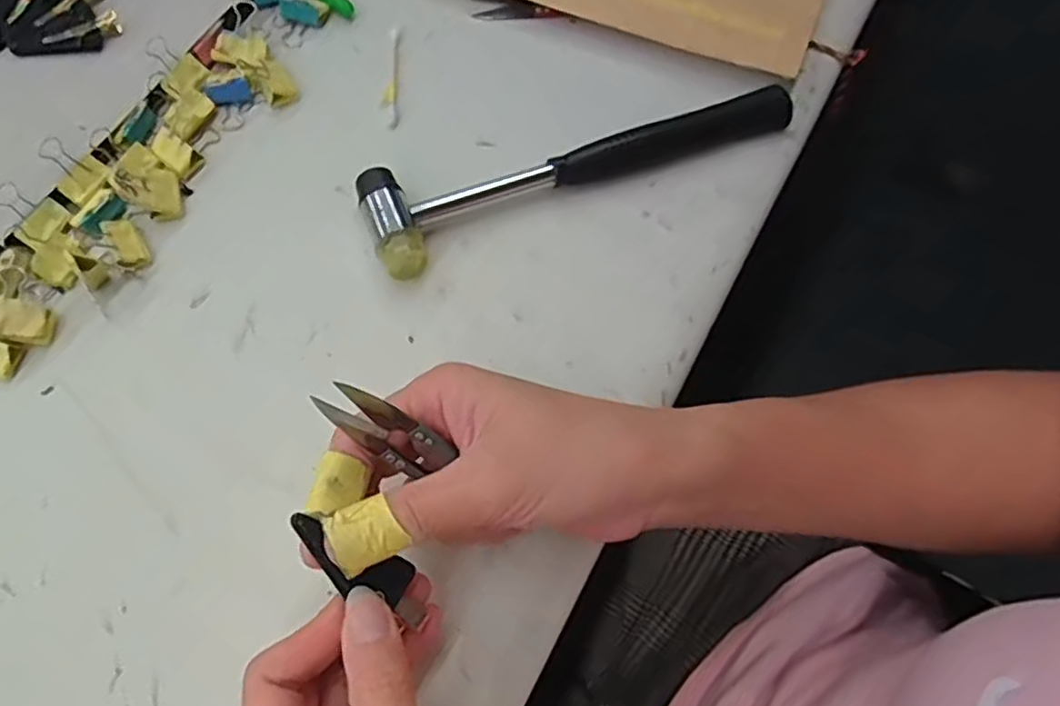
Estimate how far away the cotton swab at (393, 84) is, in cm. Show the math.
Opposite edges: (393, 28), (391, 128)
Real size parallel to the image plane ≈ 5.9 cm
Size in the image = √((393 - 391)² + (128 - 28)²) = 100 px
Focal length ≈ 690 px
Depth = focal length · real size / size in the image = 690 · 5.9 / 100 = 40.7 cm
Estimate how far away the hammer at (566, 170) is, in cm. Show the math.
Opposite edges: (373, 231), (787, 90)
Real size parallel to the image plane ≈ 23.5 cm
Size in the image = √((787 - 373)² + (231 - 90)²) = 437 px
Depth = focal length · real size / size in the image = 690 · 23.5 / 437 = 37.1 cm
